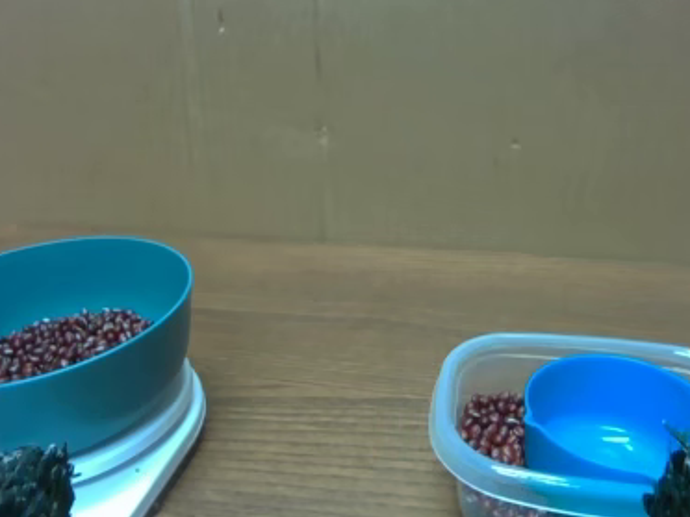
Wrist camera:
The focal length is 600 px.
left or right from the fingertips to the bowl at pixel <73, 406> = left
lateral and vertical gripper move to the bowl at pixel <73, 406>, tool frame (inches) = left: 6 / down: 4
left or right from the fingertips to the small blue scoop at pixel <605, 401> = right
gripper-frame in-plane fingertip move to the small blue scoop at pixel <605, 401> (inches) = right: 5 / down: 5
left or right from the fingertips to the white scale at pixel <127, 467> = left
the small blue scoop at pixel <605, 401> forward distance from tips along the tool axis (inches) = 7
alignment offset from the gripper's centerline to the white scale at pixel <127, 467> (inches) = left: 5 / down: 6
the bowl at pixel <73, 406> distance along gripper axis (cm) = 15
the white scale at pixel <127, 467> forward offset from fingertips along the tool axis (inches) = 7
